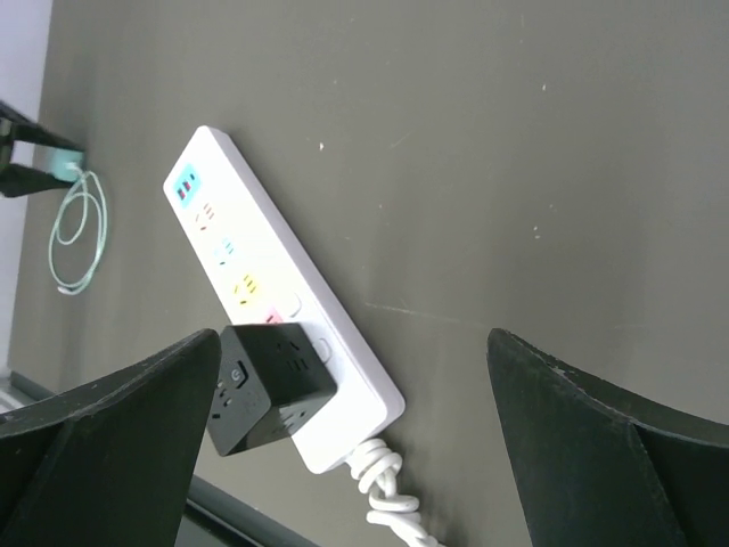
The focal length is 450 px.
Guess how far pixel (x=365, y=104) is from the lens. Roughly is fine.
334 millimeters
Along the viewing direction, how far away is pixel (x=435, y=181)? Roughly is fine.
296 millimeters
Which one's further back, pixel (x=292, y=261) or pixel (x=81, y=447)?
pixel (x=292, y=261)
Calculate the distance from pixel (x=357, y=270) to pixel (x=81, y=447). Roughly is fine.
256 millimeters
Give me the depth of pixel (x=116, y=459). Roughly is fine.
87 millimeters
